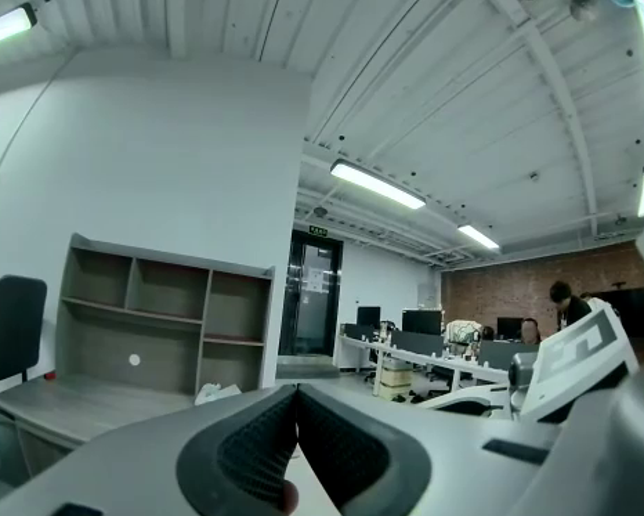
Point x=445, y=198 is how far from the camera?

roughly 2.835 meters

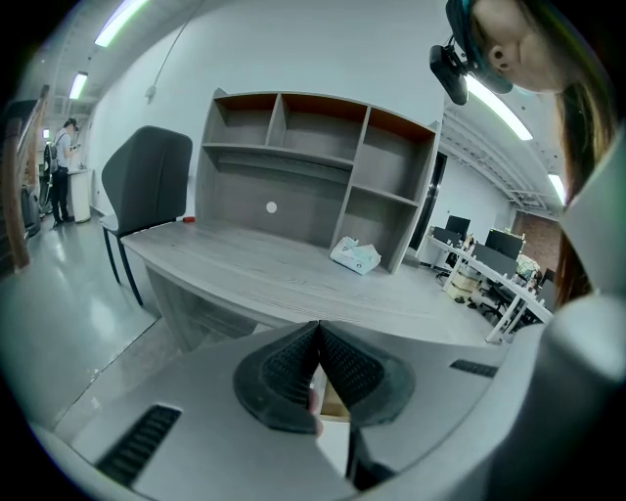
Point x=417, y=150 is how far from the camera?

roughly 0.459 meters

